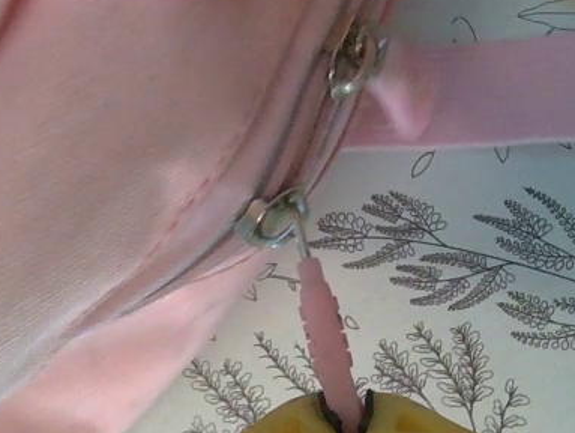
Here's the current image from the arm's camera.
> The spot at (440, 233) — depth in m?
0.141 metres
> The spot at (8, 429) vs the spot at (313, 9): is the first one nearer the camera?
No
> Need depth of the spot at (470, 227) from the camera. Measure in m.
0.139 metres
